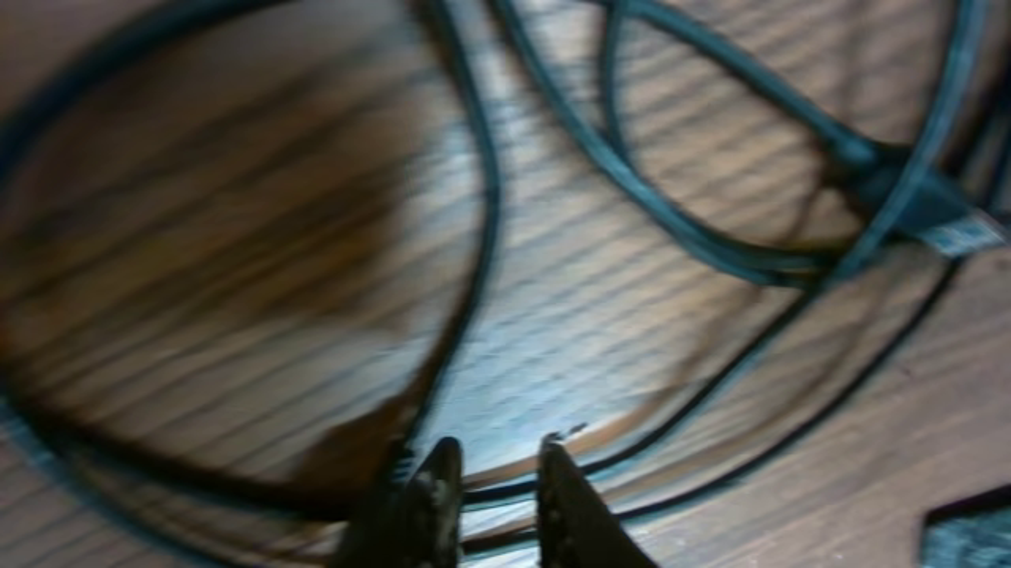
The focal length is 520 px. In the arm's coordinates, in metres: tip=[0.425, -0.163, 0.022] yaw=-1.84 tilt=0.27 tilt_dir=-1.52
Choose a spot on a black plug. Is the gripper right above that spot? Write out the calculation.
Black plug: at (942, 220)
Going straight down, the gripper lands at: (471, 384)
Gap right in the image ≈ 0.113 m
Gap up in the image ≈ 0.036 m
Image right, in the arm's axes = (cos(yaw), sin(yaw)) = (cos(-1.84), sin(-1.84)) = (-0.266, -0.964)
Image up, in the arm's axes = (-sin(yaw), cos(yaw)) = (0.964, -0.266)
Move = gap right × image right + gap up × image up = 0.113 × (-0.266, -0.964) + 0.036 × (0.964, -0.266) = (0.005, -0.119) m
New position = tip + move = (0.425, -0.163) + (0.005, -0.119) = (0.430, -0.282) m
Length of the move = √(0.005² + (-0.119)²) = 0.119 m
Lined up (within 0.02 m)? 0.119 ≥ 0.02, so no
